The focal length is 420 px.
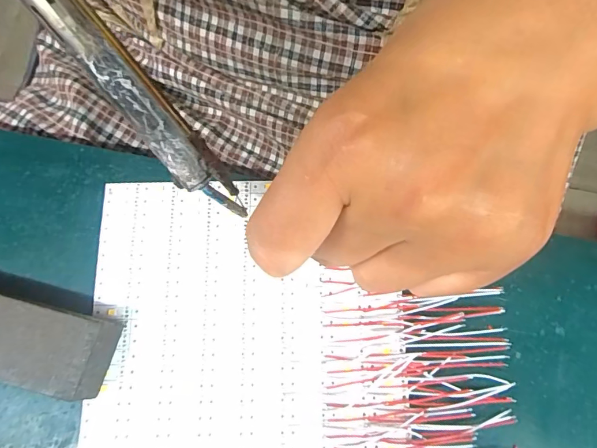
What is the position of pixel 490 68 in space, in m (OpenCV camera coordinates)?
(0.052, -0.041, 0.113)

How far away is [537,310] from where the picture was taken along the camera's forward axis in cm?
18.8

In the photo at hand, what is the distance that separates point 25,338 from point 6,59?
1178mm

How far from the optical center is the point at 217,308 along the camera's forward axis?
194 millimetres

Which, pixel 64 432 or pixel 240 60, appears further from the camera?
pixel 240 60

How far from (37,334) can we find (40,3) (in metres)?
0.122

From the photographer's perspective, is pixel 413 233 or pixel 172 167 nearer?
pixel 413 233

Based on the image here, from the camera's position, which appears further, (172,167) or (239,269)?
(239,269)

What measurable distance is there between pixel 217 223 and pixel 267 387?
7.8cm

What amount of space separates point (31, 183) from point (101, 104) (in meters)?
0.088

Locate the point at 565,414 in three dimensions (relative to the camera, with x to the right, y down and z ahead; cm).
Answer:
(11.6, 8.3, 17.5)

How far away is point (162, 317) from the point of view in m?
0.193

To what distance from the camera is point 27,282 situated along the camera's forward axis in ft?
0.660

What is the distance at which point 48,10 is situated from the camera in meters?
0.143

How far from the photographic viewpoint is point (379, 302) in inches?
7.43

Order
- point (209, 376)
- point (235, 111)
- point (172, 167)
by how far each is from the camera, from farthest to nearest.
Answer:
point (235, 111)
point (209, 376)
point (172, 167)

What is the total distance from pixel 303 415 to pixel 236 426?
0.095 feet

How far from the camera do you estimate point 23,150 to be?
0.221 metres

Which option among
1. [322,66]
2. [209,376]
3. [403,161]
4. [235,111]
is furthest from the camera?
[235,111]

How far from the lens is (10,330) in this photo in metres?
0.176

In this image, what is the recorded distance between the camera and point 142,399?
184 mm

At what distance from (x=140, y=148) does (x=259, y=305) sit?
0.502 feet

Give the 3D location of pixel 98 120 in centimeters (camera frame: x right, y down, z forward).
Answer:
(-12.6, -6.5, 27.9)
